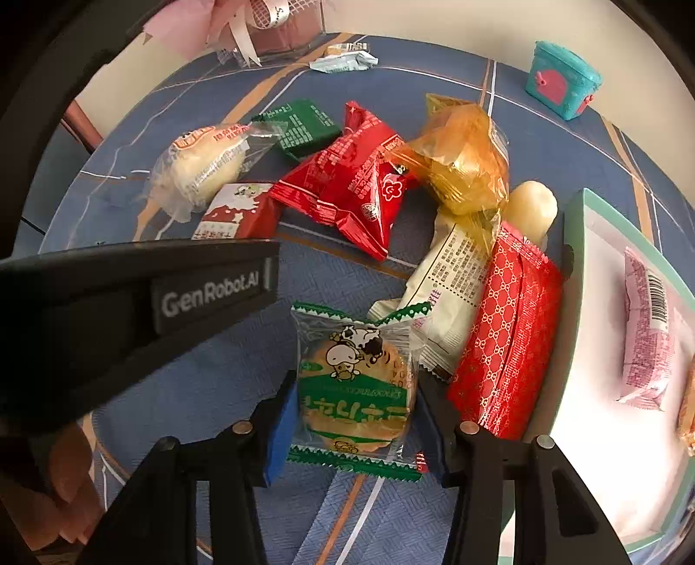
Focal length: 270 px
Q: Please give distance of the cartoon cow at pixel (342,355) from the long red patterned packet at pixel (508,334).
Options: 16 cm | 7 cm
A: 7 cm
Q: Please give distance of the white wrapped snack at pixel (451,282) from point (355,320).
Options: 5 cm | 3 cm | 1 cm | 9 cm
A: 5 cm
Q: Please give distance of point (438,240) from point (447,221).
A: 1 cm
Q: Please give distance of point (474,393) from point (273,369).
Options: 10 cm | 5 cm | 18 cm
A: 10 cm
